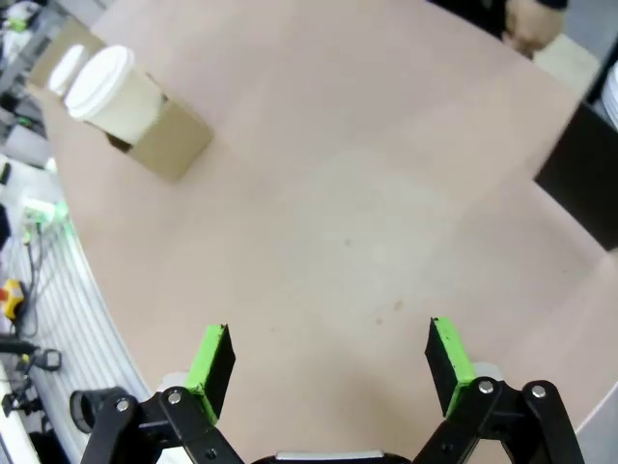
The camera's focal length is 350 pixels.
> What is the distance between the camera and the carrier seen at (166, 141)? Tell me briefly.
Roughly 14.8 inches.
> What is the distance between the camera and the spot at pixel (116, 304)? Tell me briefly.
Roughly 16.5 inches.
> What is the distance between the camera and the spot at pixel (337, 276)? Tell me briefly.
Roughly 13.2 inches.
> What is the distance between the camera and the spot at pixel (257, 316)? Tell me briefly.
Roughly 13.9 inches.
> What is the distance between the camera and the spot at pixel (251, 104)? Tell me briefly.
Roughly 16.5 inches.
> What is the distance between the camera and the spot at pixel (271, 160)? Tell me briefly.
Roughly 15.3 inches.
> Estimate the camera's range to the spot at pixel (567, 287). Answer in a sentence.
Its depth is about 10.3 inches.
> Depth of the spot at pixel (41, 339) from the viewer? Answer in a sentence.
The spot at pixel (41, 339) sits about 26.1 inches away.
